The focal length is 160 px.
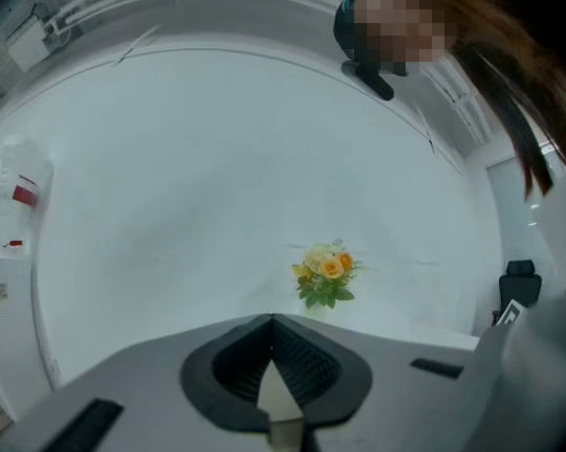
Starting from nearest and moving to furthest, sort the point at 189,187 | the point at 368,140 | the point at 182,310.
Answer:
the point at 182,310 < the point at 189,187 < the point at 368,140

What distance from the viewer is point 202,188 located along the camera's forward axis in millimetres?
452

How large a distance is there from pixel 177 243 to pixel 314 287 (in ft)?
1.29

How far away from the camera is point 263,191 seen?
1.663ft

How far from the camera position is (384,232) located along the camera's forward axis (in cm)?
63.2

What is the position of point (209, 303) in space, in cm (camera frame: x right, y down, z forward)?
(-21.2, 22.5, 39.3)

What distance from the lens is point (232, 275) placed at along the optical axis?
1.414ft

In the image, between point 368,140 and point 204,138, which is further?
point 368,140

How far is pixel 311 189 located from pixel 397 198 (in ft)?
1.60

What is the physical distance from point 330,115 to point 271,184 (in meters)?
0.50

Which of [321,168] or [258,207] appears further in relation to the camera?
[321,168]

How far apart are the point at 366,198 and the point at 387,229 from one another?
171mm

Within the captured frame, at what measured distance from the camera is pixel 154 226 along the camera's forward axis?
0.39m

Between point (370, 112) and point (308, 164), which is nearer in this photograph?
point (308, 164)

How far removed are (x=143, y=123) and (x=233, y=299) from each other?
0.73 meters

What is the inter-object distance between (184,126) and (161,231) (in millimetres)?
396

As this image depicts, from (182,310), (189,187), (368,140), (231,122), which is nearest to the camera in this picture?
(182,310)

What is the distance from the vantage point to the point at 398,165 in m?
0.76

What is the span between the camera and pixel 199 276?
0.40m

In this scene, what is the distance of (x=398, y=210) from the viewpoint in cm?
68.9

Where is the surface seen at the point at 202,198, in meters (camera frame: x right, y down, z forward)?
(-0.244, -0.089, 0.447)

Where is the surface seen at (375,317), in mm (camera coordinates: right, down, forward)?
(391, 370, 547)

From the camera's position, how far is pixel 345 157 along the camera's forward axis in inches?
25.23
